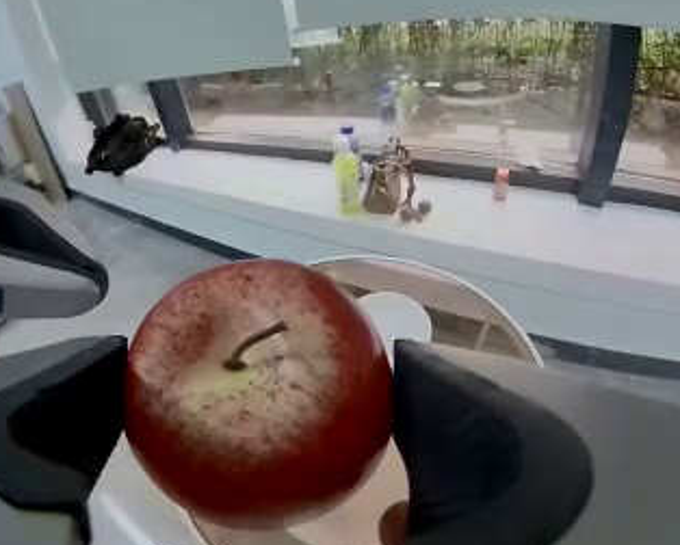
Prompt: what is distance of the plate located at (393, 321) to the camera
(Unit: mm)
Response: About 643 millimeters

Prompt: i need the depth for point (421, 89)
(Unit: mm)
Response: About 1033 millimeters

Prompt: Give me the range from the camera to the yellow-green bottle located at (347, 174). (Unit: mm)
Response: About 908 millimeters

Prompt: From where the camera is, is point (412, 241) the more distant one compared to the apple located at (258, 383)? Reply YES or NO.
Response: YES

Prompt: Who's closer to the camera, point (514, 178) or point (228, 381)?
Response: Point (228, 381)

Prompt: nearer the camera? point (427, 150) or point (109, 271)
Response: Point (427, 150)

